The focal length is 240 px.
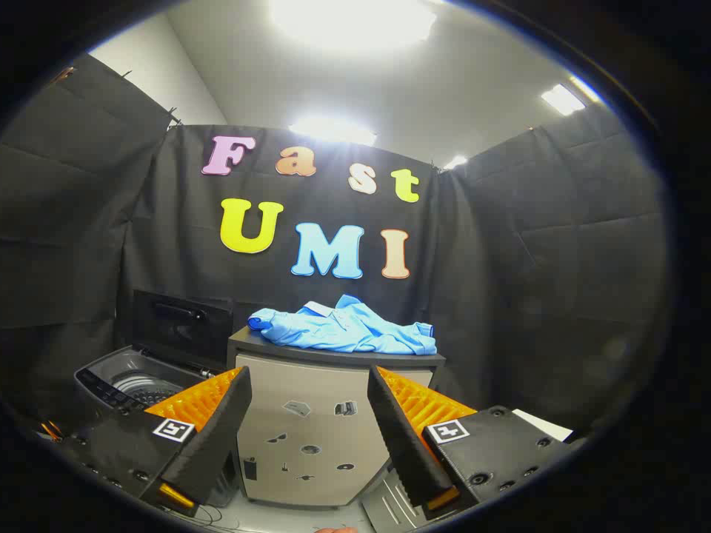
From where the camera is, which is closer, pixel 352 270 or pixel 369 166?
pixel 352 270

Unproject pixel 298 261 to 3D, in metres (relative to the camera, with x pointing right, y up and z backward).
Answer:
(-0.277, 0.028, -1.172)

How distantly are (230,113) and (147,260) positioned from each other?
218.8 centimetres

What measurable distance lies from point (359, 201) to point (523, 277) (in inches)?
36.69

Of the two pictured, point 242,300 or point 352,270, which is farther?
point 352,270

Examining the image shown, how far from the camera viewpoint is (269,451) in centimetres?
33.4

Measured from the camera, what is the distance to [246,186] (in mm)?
1123

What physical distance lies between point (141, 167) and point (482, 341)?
6.293ft

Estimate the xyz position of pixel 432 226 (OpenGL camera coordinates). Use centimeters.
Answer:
(46.1, 27.1, -136.7)

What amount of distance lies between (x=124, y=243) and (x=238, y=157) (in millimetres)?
800

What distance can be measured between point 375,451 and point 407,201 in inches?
54.12

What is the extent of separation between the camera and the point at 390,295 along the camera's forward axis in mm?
1247

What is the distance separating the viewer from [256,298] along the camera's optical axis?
1.087 metres

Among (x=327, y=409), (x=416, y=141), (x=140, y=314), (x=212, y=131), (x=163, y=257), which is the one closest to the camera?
(x=327, y=409)

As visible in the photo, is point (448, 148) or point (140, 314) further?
point (448, 148)

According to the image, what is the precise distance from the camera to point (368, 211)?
129.9 centimetres

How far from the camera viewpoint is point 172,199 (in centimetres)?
91.8

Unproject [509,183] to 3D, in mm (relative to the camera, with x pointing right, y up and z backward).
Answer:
(779, 464, -952)

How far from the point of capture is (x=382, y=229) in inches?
51.21

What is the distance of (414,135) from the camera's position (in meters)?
2.297

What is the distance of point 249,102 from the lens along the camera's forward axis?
1.741 m

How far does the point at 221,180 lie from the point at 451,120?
2.257 m

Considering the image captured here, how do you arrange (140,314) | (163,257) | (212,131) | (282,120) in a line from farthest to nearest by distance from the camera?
(282,120) → (212,131) → (163,257) → (140,314)
